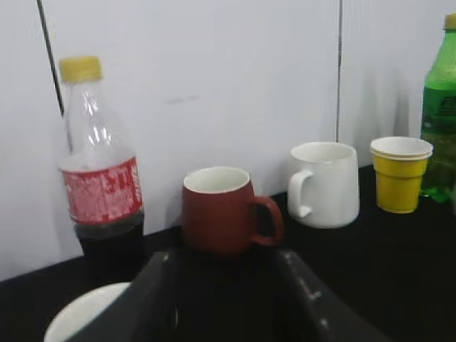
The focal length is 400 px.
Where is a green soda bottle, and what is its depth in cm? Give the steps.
Location: (448, 103)
Edges: (442, 201), (455, 14)
Apparent span = √((455 - 442)² + (201 - 14)²) = 187 px
Actual span ≈ 24.1 cm
Distance from the camera = focal length × actual span / apparent span = 400 × 24.1 / 187 = 51.6 cm
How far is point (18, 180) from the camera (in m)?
0.440
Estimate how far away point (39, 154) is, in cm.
44.3
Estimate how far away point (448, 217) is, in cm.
50.9
